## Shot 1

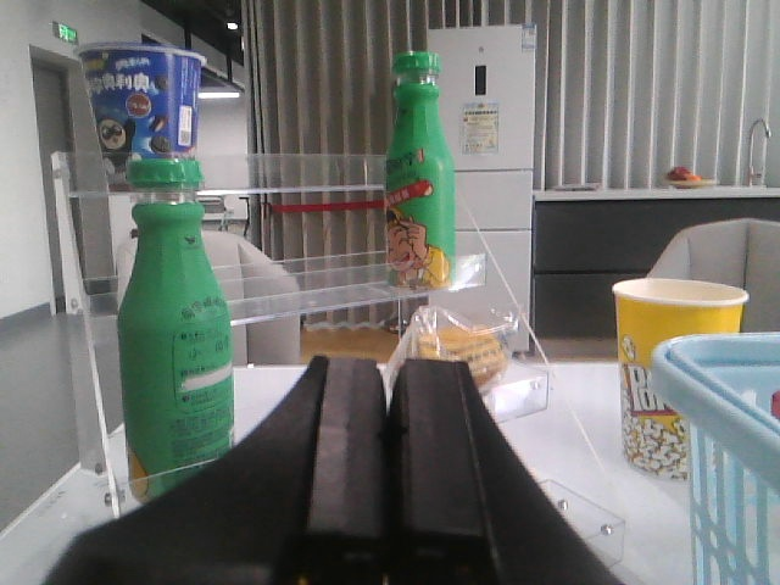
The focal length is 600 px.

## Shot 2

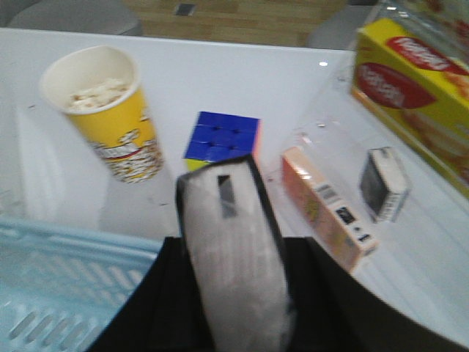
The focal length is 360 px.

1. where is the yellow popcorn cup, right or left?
Left
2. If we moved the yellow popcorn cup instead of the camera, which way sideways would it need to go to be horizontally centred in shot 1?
Left
